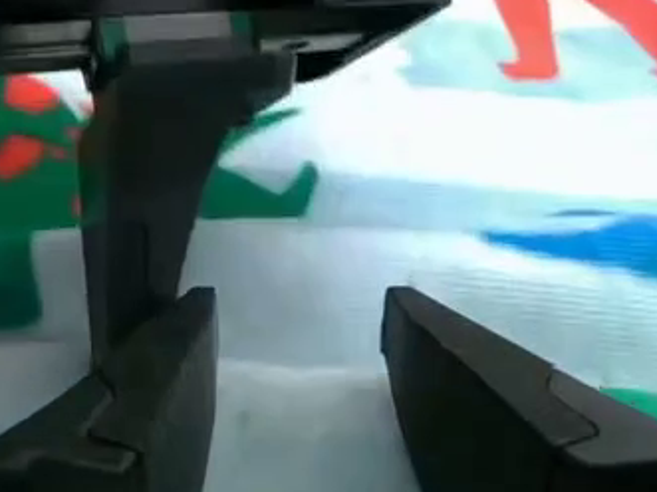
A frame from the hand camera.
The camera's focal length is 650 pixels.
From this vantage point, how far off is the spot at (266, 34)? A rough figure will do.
About 104 mm
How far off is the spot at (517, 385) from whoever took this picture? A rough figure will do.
About 74 mm
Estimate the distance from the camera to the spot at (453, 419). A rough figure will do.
About 83 mm
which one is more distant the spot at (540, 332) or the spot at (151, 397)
The spot at (540, 332)
